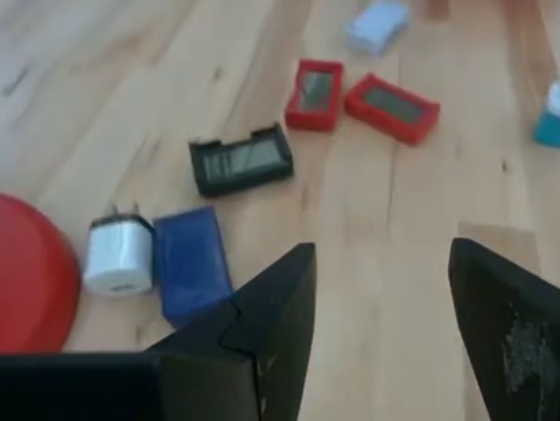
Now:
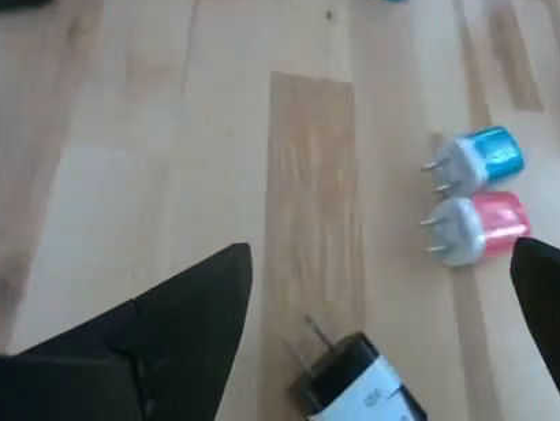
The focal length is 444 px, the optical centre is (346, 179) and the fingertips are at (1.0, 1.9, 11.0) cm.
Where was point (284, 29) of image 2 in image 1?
[466, 183]
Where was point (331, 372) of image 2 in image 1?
out of view
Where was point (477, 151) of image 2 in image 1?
out of view
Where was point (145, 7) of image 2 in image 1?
[354, 174]
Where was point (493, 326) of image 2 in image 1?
out of view
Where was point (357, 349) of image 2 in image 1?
out of view
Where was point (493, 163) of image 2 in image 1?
out of view
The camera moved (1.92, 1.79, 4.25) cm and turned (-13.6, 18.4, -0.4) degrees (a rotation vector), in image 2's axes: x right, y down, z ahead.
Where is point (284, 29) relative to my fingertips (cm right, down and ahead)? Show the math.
Match in image 1: (466, 183)
Lens distortion: small
With the camera's turn undone = (466, 183) rotated by (13.6, -18.4, 0.4) degrees = (321, 77)
Parallax in y = 77 - 29 = 48 px
Pixels from centre = 77 - 179 = -102 px
Depth = (focal length * move down - pixels from centre * move ahead) / parallax = (444 * 1.79 - (-102) * 4.25) / 48 = (794.76 - (-433.5)) / 48 = 1228.26 / 48 = 25.6 cm
Right of the camera = (x - centre x) * depth / focal length = (284 - 346) * 25.6 / 444 = -3.6 cm
Down from the camera = (y - centre y) * depth / focal length = (29 - 179) * 25.6 / 444 = -8.6 cm
Offset = (right, down, depth) - fingertips = (-3.6, -8.6, 25.6) - (1.0, 1.9, 11.0) = (-4.6, -10.5, 14.6) cm
Would closing now pinch that exact spot? no
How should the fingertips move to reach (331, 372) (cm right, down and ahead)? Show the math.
Match in image 1: out of view, so can't triangulate
Depth ~ 15.1 cm
Right of the camera = (x - centre x) * depth / focal length = (331 - 346) * 15.1 / 444 = -0.5 cm
Down from the camera = (y - centre y) * depth / focal length = (372 - 179) * 15.1 / 444 = 6.6 cm
Offset = (right, down, depth) - fingertips = (-0.5, 6.6, 15.1) - (1.0, 1.9, 11.0) = (-1.5, 4.7, 4.1) cm
Would closing now pinch that exact spot? no
